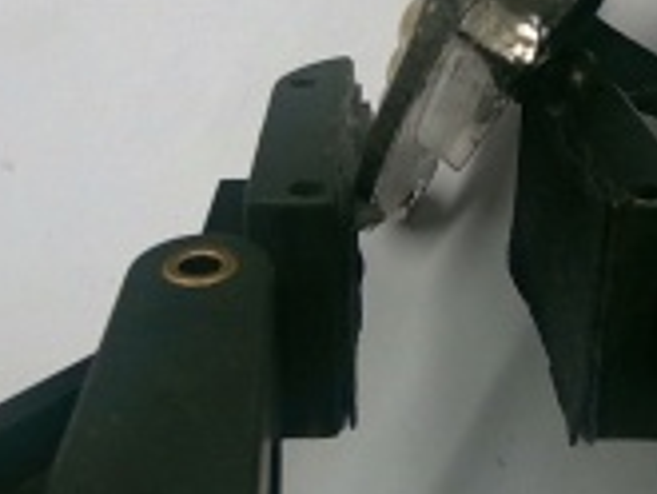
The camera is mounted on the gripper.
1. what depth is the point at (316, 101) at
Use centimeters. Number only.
10.1
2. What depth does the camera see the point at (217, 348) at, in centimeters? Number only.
6.8
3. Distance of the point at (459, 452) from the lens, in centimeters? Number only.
13.0
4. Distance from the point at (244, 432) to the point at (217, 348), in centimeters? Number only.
1.0
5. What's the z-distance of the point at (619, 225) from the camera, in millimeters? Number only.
78
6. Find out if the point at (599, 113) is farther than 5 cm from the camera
Yep.
